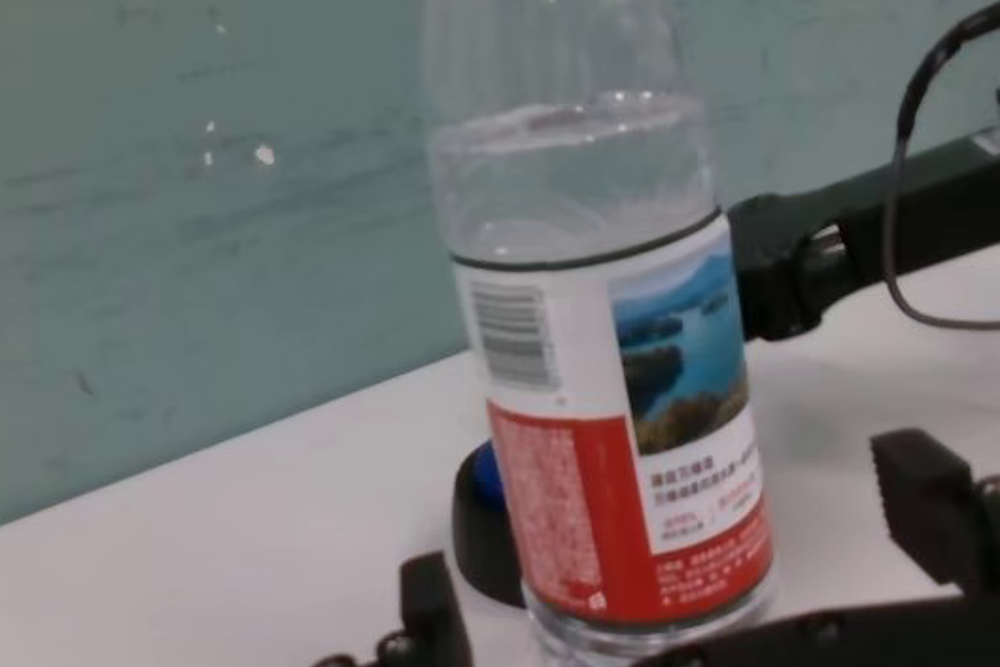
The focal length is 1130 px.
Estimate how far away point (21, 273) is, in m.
0.487
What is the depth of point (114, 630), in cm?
39.3
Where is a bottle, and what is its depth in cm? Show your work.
Position in the image: (586, 233)
Opposite edges: (455, 275), (724, 220)
Size in pixels = sqrt((724 - 455)**2 + (275 - 220)**2) = 275 px
Actual size ~ 6.0 cm
Distance = focal length * actual size / size in pixels = 1130 * 6.0 / 275 = 24.7 cm
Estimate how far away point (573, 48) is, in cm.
23.8
